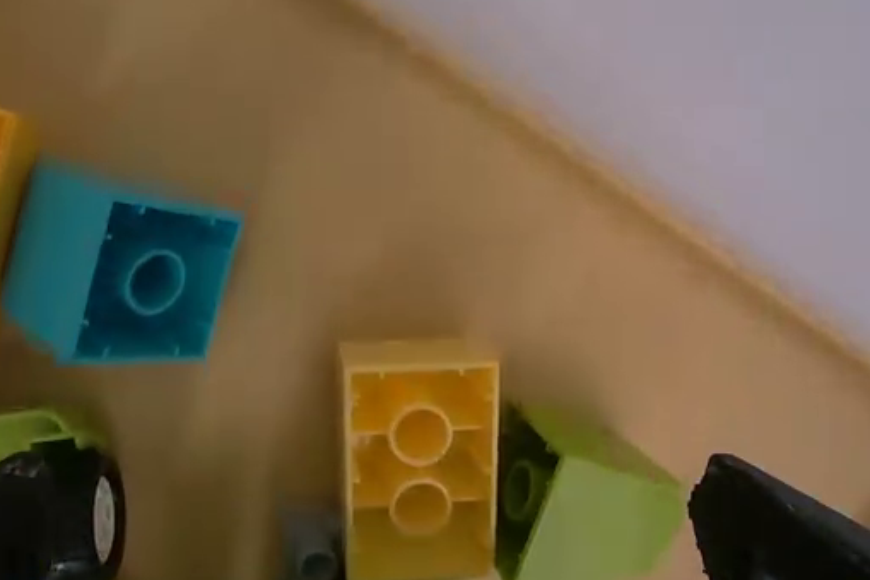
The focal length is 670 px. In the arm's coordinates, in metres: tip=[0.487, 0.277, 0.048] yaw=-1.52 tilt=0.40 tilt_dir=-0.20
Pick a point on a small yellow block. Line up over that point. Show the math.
Small yellow block: pixel (423, 408)
Going straight down, the gripper lands at: (349, 403)
Gap right in the image: about 0.016 m
Gap up in the image: about -0.002 m
Image right, in the arm's axes = (cos(yaw), sin(yaw)) = (cos(-1.52), sin(-1.52)) = (0.051, -0.999)
Image up, in the arm's axes = (-sin(yaw), cos(yaw)) = (0.999, 0.051)
Move = gap right * image right + gap up * image up = 0.016 * (0.051, -0.999) + (-0.002) * (0.999, 0.051) = (-0.001, -0.016) m
Target = tip + move = (0.487, 0.277) + (-0.001, -0.016) = (0.486, 0.261) m
Distance to move = sqrt((-0.001)^2 + (-0.016)^2) = 0.016 m
Lined up to begin with (within 0.02 m)? 0.016 < 0.02, so yes
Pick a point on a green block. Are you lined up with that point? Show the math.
Green block: pixel (604, 517)
Going straight down, the gripper lands at: (349, 403)
Gap right in the image: about 0.052 m
Gap up in the image: about -0.024 m
Image right, in the arm's axes = (cos(yaw), sin(yaw)) = (cos(-1.52), sin(-1.52)) = (0.051, -0.999)
Image up, in the arm's axes = (-sin(yaw), cos(yaw)) = (0.999, 0.051)
Move = gap right * image right + gap up * image up = 0.052 * (0.051, -0.999) + (-0.024) * (0.999, 0.051) = (-0.021, -0.053) m
Target = tip + move = (0.487, 0.277) + (-0.021, -0.053) = (0.466, 0.224) m
Distance to move = sqrt((-0.021)^2 + (-0.053)^2) = 0.057 m
Lined up (within 0.02 m)? 0.057 >= 0.02, so no
